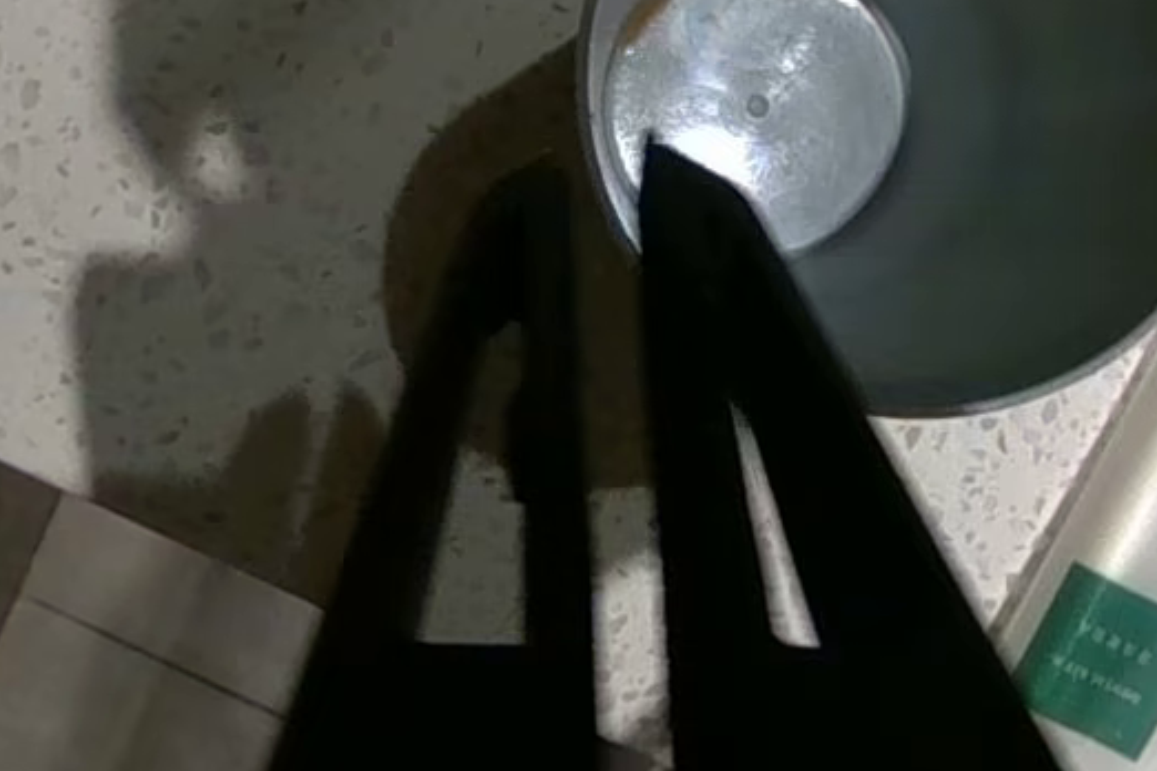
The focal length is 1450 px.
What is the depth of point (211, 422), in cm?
27.6
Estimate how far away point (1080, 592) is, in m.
0.265
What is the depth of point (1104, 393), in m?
0.279
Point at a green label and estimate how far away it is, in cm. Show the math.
Pixel: (1111, 648)
Edge pixels: (1073, 726), (1139, 594)
Apparent span = √((1139 - 1073)² + (726 - 594)²) = 148 px
Actual span ≈ 2.7 cm
Depth = focal length · actual span / apparent span = 1450 · 2.7 / 148 = 26.5 cm
